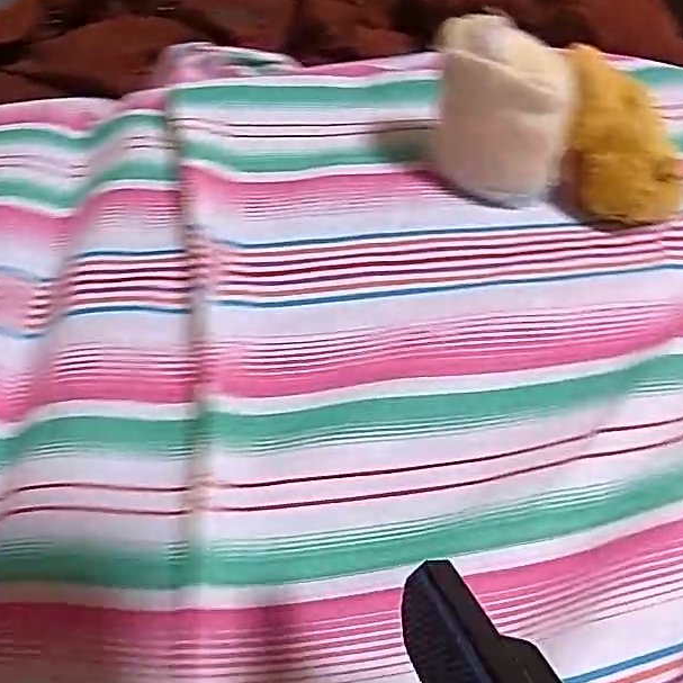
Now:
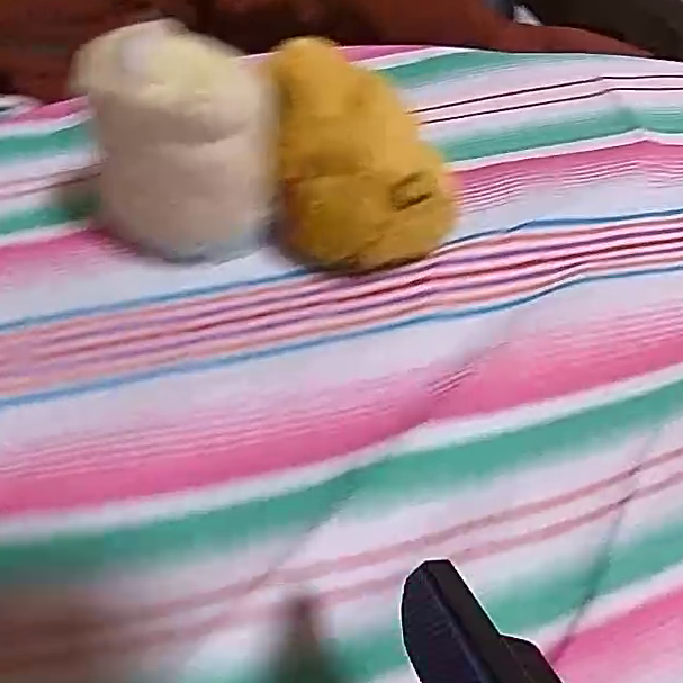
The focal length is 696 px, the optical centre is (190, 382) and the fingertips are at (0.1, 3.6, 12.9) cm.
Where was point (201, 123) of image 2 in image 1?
[539, 98]
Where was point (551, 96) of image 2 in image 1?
out of view
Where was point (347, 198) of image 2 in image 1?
[624, 170]
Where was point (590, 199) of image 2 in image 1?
out of view
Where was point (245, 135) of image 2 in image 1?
[561, 113]
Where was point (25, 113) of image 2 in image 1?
[296, 69]
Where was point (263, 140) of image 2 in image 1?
[567, 118]
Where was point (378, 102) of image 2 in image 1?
[642, 100]
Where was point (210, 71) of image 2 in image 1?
[541, 59]
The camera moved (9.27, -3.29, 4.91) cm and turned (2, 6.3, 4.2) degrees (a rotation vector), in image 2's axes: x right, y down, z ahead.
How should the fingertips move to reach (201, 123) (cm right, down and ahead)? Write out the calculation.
Same point in image 1: (539, 98)
Lens distortion: too large to triangulate
Depth ≈ 18.6 cm
Right of the camera ≈ 0.3 cm
Down from the camera ≈ -7.3 cm
Offset = (right, down, depth) − fingertips = (0.3, -7.3, 18.6) − (0.1, 3.6, 12.9) = (0.2, -10.9, 5.7) cm
Would closing now pinch that exact spot? no
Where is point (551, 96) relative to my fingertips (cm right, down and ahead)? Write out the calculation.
Same point in image 1: out of view, so can't triangulate
Depth ≈ 25.9 cm
Right of the camera ≈ 16.0 cm
Down from the camera ≈ -12.7 cm
Offset = (right, down, depth) − fingertips = (16.0, -12.7, 25.9) − (0.1, 3.6, 12.9) = (15.9, -16.3, 13.0) cm
Would closing now pinch that exact spot? no
